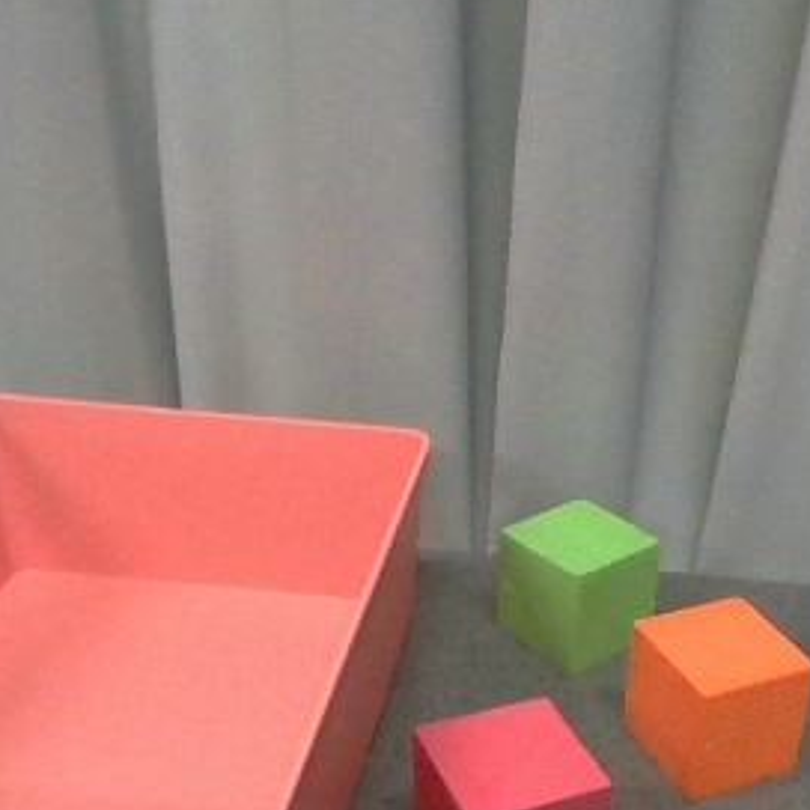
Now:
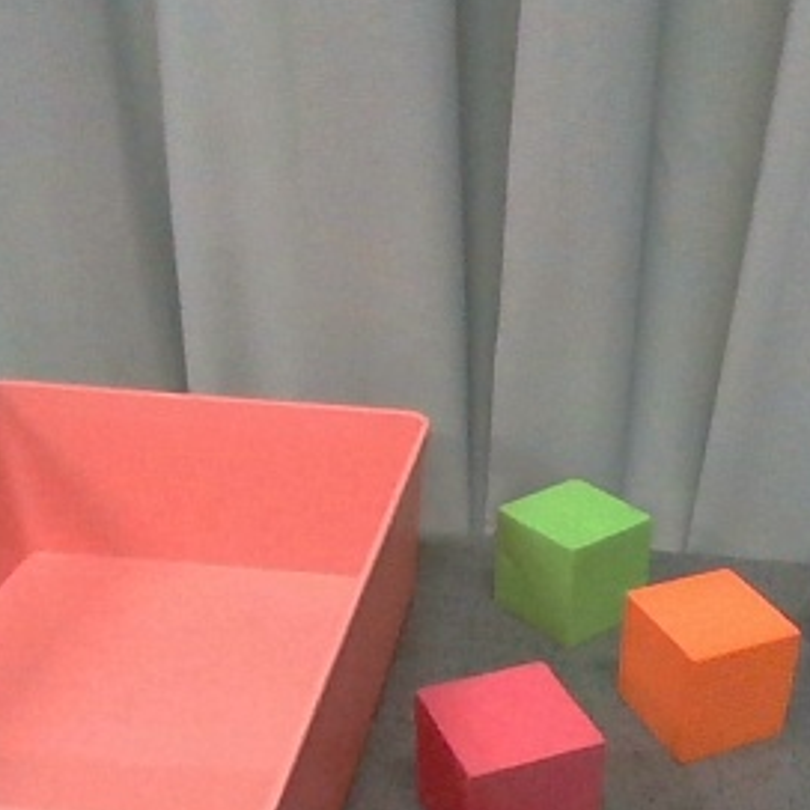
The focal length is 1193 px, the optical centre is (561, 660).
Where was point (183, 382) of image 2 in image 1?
[175, 395]
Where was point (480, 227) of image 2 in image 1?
[485, 238]
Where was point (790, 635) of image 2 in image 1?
[804, 669]
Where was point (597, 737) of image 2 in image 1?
[603, 780]
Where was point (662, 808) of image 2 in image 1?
out of view
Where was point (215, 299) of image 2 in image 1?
[210, 310]
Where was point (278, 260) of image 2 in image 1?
[275, 270]
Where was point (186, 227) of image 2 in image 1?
[179, 236]
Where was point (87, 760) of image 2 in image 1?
[71, 795]
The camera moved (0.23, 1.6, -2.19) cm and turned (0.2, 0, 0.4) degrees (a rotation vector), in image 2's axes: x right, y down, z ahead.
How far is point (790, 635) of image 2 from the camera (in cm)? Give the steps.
In image 1: (804, 669)
Lens distortion: small
With the camera's turn undone = (804, 669) rotated by (-0.2, 0, -0.4) degrees = (804, 671)
Disparity in y = 671 − 635 = 36 px
Pixels from centre = 671 − 660 = 11 px
Depth = (focal length × move down − pixels from centre × move ahead) ÷ disparity = (1193 × 1.6 − 11 × (-2.19)) ÷ 36 = (1908.8 − (-24.09)) ÷ 36 = 1932.89 ÷ 36 = 53.7 cm
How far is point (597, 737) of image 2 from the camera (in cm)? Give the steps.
In image 1: (603, 780)
Lens distortion: small
With the camera's turn undone = (603, 780) rotated by (-0.2, 0, -0.4) degrees = (604, 784)
Disparity in y = 784 − 737 = 47 px
Pixels from centre = 784 − 660 = 124 px
Depth = (focal length × move down − pixels from centre × move ahead) ÷ disparity = (1193 × 1.6 − 124 × (-2.19)) ÷ 47 = (1908.8 − (-271.56)) ÷ 47 = 2180.36 ÷ 47 = 46.4 cm
